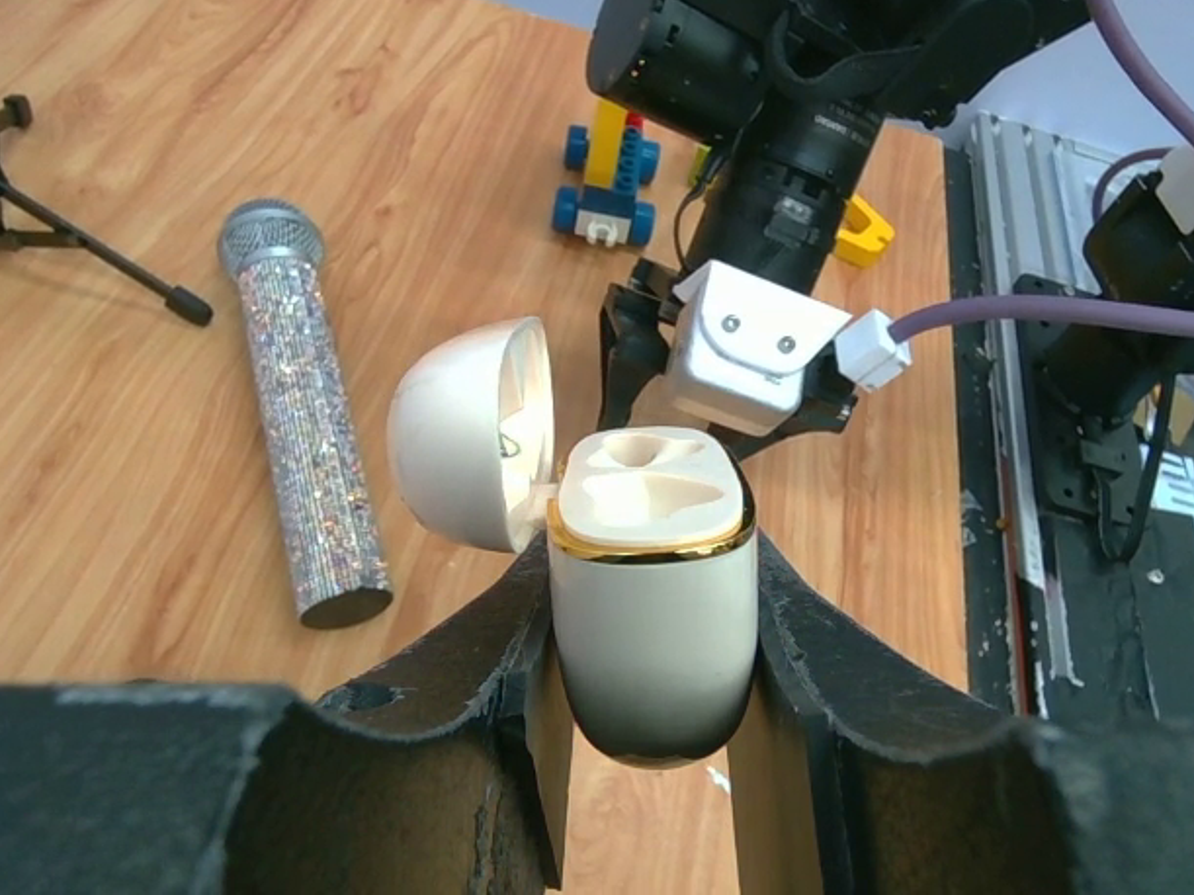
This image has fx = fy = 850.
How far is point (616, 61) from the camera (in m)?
0.30
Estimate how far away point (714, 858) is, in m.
0.34
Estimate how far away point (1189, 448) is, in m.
0.55
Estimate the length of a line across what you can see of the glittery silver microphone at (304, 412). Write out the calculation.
Actual size: about 3.6 cm
Opposite edges: (264, 421), (346, 403)
Size in pixels = sqrt((346 - 264)^2 + (421 - 403)^2) = 84 px
